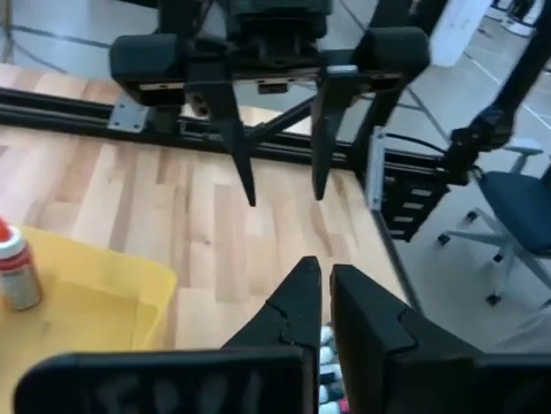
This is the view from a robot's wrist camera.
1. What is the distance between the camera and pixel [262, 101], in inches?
91.8 in.
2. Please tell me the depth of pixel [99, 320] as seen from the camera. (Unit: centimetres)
40.5 cm.
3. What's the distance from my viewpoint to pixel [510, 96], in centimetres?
64.2 cm.
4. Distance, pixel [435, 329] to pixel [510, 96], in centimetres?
73.2 cm.
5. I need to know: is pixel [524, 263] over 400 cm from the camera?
No.
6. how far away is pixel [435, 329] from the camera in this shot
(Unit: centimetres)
6.5 cm.
